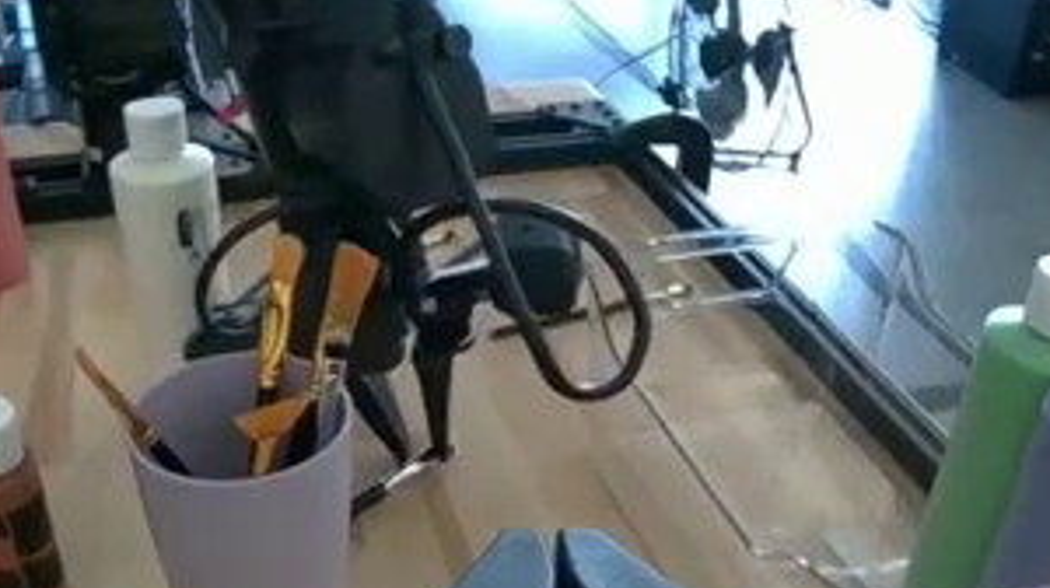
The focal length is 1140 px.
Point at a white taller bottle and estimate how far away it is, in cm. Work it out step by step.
Location: (166, 169)
Endpoints: (124, 239), (220, 219)
Apparent span = √((220 − 124)² + (239 − 219)²) = 98 px
Real span ≈ 4.6 cm
Depth = focal length × real span / apparent span = 1140 × 4.6 / 98 = 53.5 cm
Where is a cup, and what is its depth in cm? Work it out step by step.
Location: (250, 530)
Endpoints: (155, 542), (348, 542)
Apparent span = 348 − 155 = 193 px
Real span ≈ 6.7 cm
Depth = focal length × real span / apparent span = 1140 × 6.7 / 193 = 39.6 cm
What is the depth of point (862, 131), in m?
3.032
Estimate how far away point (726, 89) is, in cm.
253.2
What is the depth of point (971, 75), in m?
3.399
